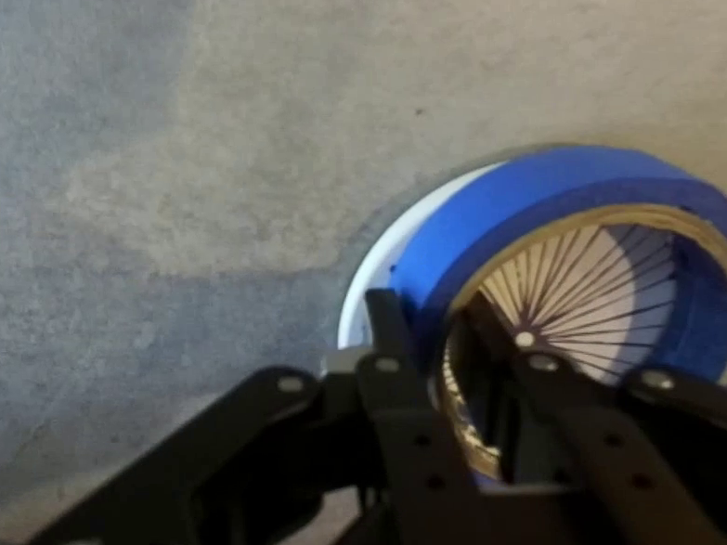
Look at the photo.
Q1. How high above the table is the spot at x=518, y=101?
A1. It's 0.0cm up.

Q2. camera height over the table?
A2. The camera is at 16.3cm.

